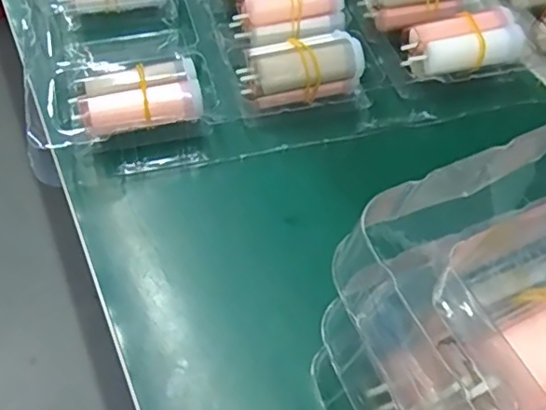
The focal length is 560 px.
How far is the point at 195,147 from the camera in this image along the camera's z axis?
1.004ft

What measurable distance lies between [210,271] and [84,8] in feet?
0.605

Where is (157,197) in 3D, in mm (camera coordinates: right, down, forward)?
(-61, -4, 292)

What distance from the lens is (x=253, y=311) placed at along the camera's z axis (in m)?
0.274

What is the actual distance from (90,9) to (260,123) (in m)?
0.130

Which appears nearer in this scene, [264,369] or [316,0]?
[264,369]

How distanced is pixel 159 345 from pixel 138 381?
0.018 meters

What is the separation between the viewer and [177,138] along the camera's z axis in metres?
0.306

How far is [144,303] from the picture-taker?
26.5 cm

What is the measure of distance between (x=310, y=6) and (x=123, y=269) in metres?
0.193

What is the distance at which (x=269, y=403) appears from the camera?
24.9 cm

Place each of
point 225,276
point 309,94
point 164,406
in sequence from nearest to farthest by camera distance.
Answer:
1. point 164,406
2. point 225,276
3. point 309,94

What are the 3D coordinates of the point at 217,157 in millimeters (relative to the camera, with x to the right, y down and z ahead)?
(-31, -27, 307)

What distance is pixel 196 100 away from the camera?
0.949 ft

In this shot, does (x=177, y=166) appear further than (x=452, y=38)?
No

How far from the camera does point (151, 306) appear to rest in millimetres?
265

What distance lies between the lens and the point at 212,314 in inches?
10.62

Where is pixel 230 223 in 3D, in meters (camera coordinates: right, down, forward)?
(-0.023, 0.009, 0.293)

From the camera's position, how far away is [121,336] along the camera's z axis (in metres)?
0.255

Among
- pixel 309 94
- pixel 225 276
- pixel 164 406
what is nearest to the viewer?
pixel 164 406

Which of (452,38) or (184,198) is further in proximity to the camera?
(452,38)

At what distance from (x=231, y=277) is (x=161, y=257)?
36 mm

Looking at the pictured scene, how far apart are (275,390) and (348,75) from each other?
0.567ft
